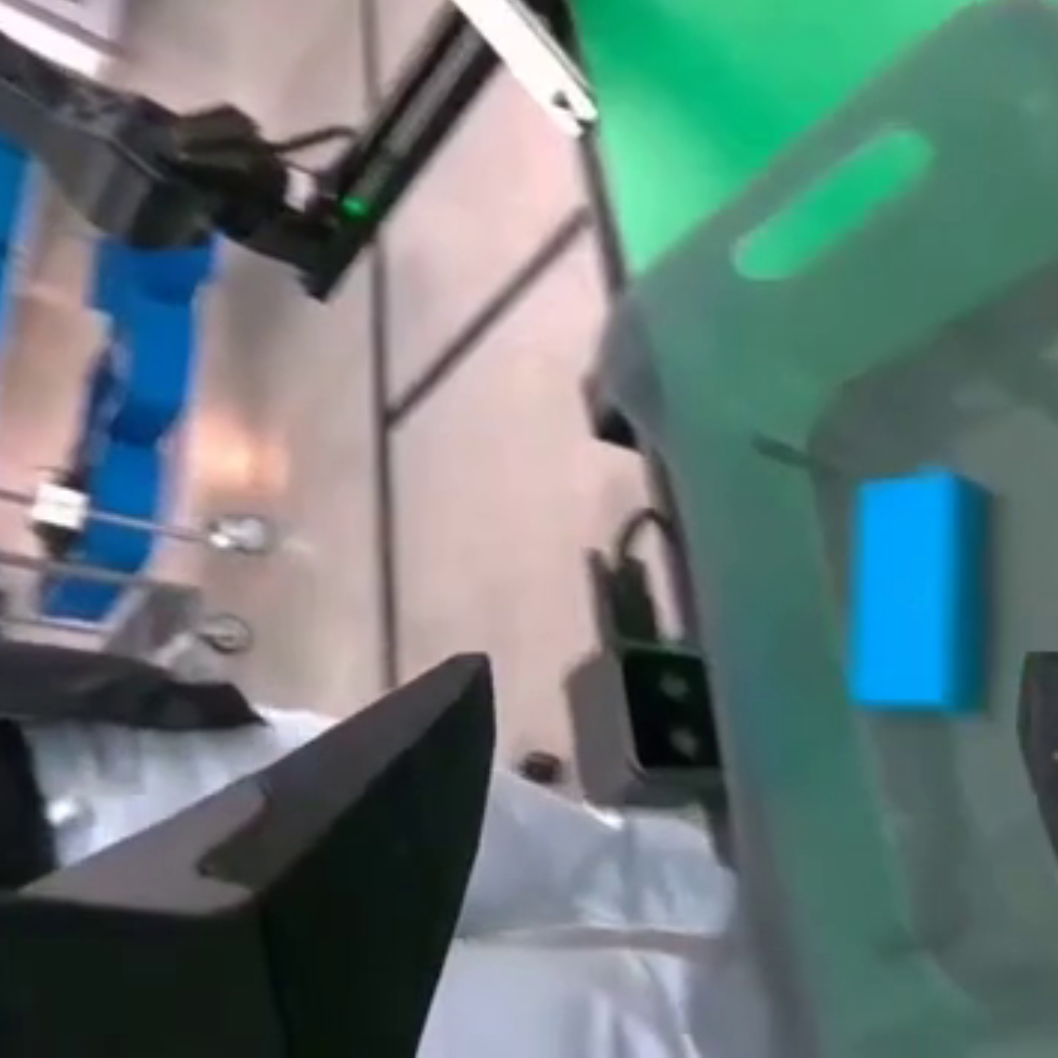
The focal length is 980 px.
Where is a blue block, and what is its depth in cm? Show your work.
Pixel: (916, 667)
Edges: (917, 710), (923, 471)
Span in pixels = √((923 − 917)² + (710 − 471)²) = 239 px
Real span ≈ 6.1 cm
Depth = focal length × real span ÷ span in pixels = 980 × 6.1 ÷ 239 = 25.0 cm
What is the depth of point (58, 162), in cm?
60.6
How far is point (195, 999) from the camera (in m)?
0.051
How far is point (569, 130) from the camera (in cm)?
47.6
